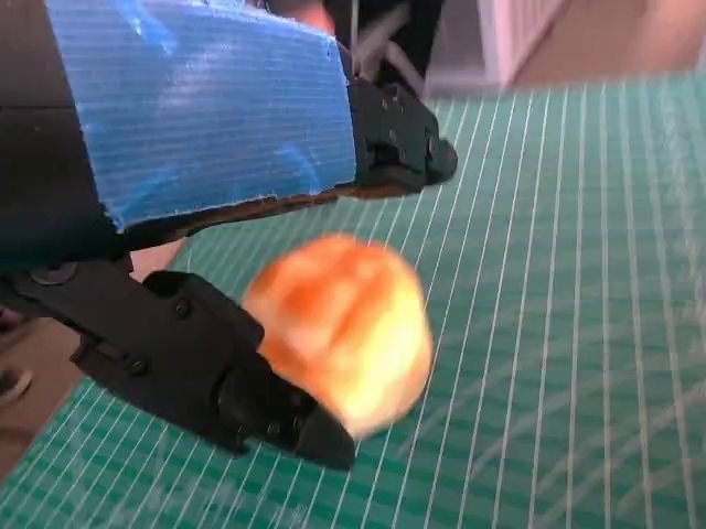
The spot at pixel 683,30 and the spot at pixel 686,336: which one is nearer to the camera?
The spot at pixel 686,336.
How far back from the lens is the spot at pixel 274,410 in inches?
Around 3.7 inches.
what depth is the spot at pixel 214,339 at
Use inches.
Around 3.4 inches.
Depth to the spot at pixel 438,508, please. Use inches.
Around 5.2 inches.
